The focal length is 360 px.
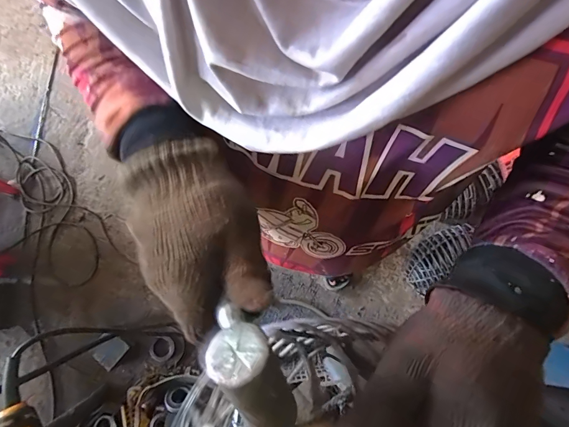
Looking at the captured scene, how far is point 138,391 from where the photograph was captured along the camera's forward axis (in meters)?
1.067

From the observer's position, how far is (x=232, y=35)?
0.182 m

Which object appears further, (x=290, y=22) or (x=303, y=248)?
(x=303, y=248)

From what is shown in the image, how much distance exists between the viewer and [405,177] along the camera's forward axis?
10.66 inches

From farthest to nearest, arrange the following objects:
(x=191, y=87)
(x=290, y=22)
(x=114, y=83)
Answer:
(x=114, y=83) > (x=191, y=87) > (x=290, y=22)

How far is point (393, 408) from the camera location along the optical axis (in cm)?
18.2

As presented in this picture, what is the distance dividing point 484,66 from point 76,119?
156.6cm

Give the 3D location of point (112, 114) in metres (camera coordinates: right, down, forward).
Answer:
(-0.127, -0.073, 0.258)

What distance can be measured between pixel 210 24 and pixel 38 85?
1618mm

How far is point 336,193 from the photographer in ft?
0.944

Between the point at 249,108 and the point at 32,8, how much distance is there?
71.86 inches

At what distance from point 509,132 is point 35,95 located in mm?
1699

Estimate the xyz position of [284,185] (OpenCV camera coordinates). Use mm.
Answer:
(0, -23, 291)

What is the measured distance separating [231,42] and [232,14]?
13mm

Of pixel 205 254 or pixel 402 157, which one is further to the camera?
pixel 402 157

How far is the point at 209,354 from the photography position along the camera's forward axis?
6.56 inches

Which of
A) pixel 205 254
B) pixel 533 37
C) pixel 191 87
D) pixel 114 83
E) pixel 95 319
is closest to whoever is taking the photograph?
pixel 533 37

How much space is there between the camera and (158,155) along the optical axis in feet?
0.775

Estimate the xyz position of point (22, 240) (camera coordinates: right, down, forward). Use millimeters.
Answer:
(-956, 99, 1261)

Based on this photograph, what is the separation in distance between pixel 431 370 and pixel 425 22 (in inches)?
6.65

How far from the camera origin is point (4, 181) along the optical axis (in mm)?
1279

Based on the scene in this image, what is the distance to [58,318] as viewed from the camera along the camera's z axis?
47.70 inches

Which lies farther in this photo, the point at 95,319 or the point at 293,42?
the point at 95,319
